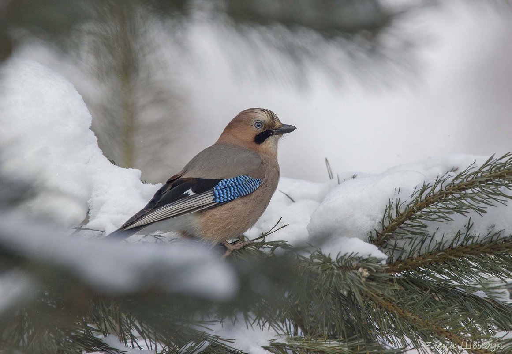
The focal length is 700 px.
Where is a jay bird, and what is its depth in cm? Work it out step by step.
Position in the image: (218, 185)
Endpoints: (115, 237), (291, 125)
Size in the image = √((291 − 115)² + (237 − 125)²) = 209 px
Actual size ≈ 24.0 cm
Depth = focal length × actual size / size in the image = 700 × 24.0 / 209 = 80.4 cm
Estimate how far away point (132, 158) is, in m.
0.90
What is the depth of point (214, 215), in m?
0.80
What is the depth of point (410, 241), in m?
0.61
